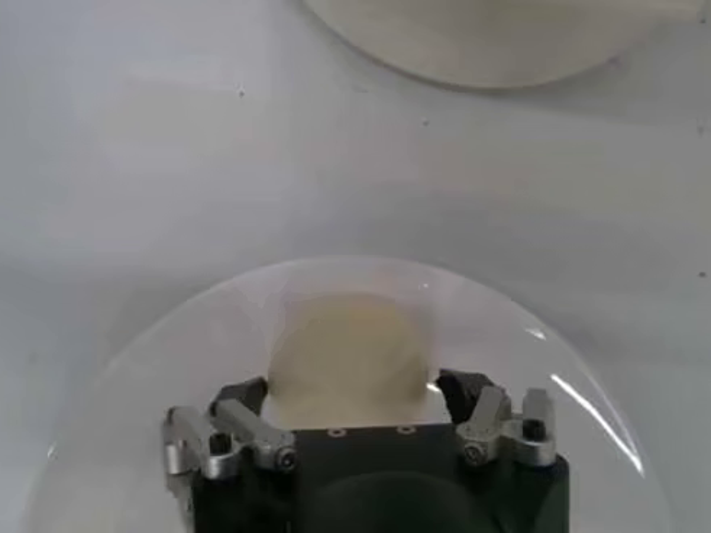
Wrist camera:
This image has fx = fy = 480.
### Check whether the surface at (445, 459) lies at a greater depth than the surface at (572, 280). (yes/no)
no

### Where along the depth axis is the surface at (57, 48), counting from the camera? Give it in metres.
0.270

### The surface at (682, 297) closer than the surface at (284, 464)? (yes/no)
no

